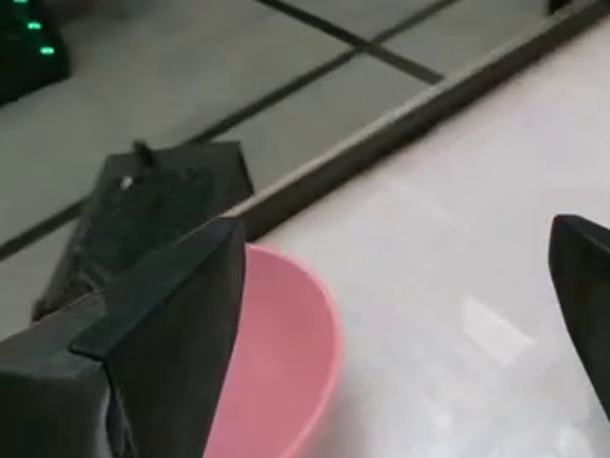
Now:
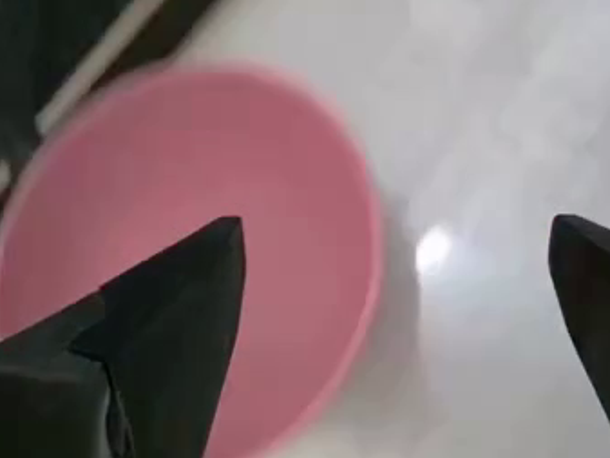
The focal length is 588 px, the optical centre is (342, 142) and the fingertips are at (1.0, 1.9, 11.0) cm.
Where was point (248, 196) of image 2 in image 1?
[254, 349]
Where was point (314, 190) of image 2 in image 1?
[301, 355]
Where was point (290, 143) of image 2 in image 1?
[296, 319]
